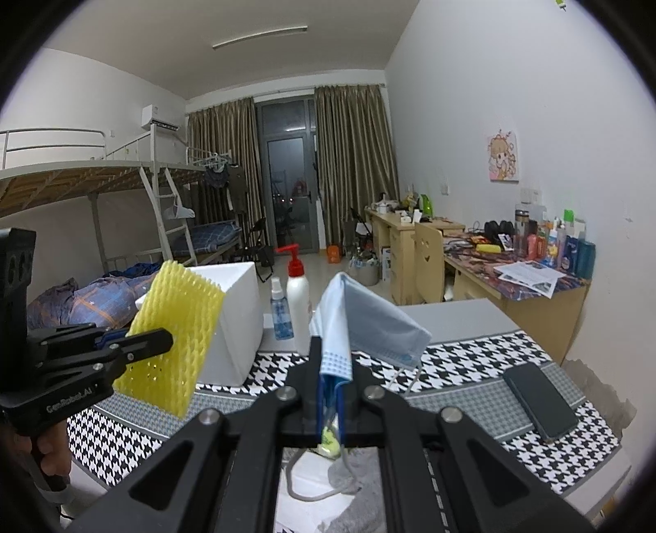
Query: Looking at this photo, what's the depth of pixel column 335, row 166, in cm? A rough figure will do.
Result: 356 centimeters
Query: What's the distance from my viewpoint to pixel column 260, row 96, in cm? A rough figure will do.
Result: 322 centimeters
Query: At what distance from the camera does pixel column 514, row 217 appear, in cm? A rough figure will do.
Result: 115 centimeters
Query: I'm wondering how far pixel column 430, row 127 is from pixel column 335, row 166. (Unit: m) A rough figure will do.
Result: 1.77 meters
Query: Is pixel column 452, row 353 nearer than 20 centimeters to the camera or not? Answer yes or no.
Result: no
